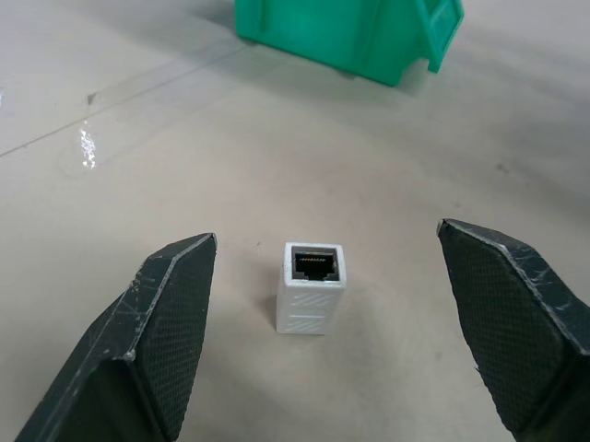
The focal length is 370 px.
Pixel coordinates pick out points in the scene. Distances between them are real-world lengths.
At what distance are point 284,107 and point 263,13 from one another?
8.9cm

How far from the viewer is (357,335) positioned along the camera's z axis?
0.132 meters

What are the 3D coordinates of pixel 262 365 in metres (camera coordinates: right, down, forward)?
(-0.011, 0.048, 0.122)

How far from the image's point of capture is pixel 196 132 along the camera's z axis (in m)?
0.208

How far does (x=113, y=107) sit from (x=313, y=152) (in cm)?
12.6

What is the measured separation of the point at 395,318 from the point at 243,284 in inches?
2.35

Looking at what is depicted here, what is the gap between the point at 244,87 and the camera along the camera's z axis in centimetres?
24.6

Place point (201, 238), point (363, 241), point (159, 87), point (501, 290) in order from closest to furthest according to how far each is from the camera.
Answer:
point (501, 290) < point (201, 238) < point (363, 241) < point (159, 87)

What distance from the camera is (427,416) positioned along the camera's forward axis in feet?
0.372

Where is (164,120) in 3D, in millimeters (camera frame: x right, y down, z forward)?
(-77, -61, 214)

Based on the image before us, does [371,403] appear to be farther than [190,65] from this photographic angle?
No

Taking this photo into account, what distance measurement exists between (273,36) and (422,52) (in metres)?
0.113

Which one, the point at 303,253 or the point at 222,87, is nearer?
the point at 303,253

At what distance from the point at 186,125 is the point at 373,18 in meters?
0.137

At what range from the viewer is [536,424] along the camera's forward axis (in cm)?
6.4

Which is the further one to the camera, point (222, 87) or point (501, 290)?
point (222, 87)

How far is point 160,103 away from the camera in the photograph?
22.5 cm

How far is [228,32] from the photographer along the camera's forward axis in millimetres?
302

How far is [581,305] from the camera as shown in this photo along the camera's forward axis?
2.39 inches

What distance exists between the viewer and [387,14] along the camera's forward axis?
0.736 feet

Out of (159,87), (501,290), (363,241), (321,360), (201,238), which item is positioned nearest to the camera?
(501,290)

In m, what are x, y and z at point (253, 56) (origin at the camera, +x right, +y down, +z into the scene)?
(-0.032, -0.127, 0.277)

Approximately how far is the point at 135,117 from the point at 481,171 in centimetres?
20.3
